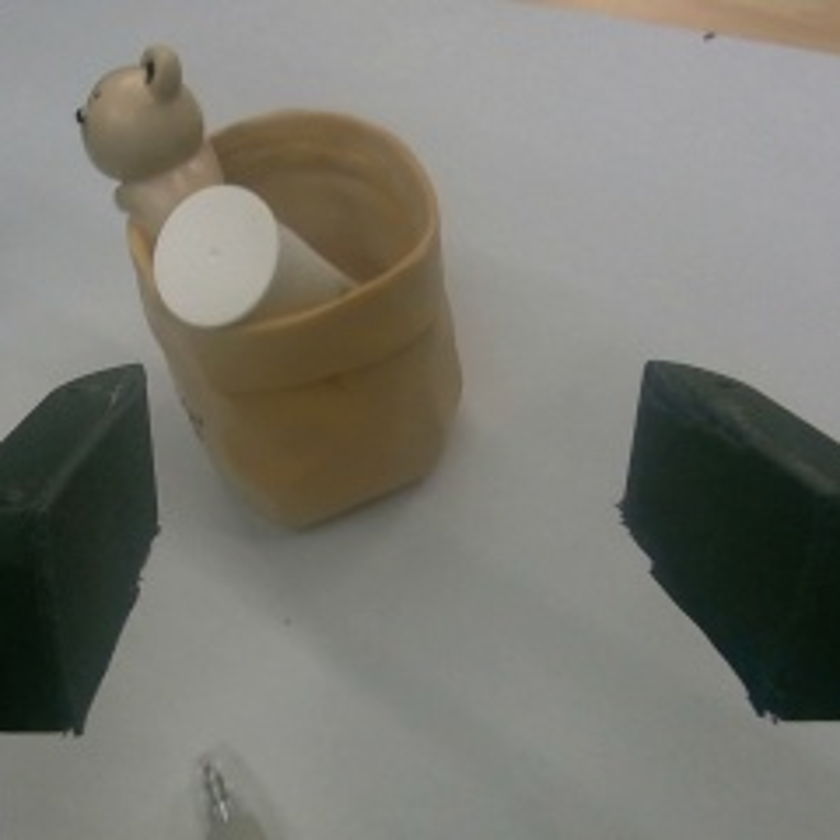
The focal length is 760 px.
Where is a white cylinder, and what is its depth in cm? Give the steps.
Position in the image: (215, 253)
Edge pixels: (170, 214), (278, 313)
Size in the image = sqrt((278 - 170)**2 + (313 - 214)**2) = 147 px
Physical size ~ 2.8 cm
Depth = focal length * physical size / size in the image = 760 * 2.8 / 147 = 14.5 cm
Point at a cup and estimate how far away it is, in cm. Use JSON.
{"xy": [316, 383], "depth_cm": 15.6}
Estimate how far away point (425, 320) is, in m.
0.159
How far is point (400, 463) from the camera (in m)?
0.190
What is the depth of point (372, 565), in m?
0.194
